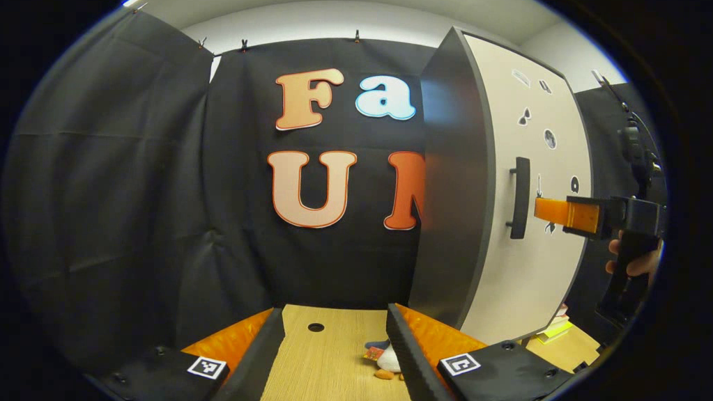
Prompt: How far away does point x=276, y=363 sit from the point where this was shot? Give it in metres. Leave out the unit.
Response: 0.438

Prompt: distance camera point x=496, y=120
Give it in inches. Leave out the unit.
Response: 12.1

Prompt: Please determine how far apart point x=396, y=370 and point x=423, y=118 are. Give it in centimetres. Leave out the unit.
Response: 95.8

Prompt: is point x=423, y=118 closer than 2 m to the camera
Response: Yes

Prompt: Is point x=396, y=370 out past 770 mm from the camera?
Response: No

